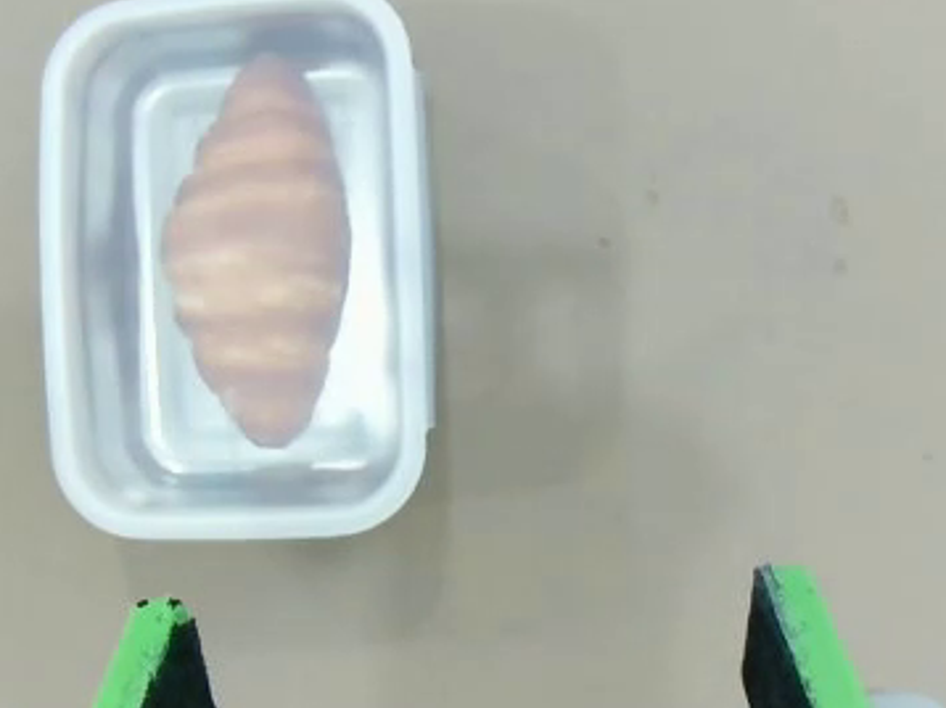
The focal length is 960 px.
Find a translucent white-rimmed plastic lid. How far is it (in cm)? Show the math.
Position in the image: (154, 458)
Edges: (44, 266), (432, 254)
Size in the image = sqrt((432 - 44)**2 + (266 - 254)**2) = 388 px
Physical size ~ 15.2 cm
Depth = focal length * physical size / size in the image = 960 * 15.2 / 388 = 37.6 cm
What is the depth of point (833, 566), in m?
0.376
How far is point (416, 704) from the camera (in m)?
0.381
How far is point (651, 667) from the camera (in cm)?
38.0
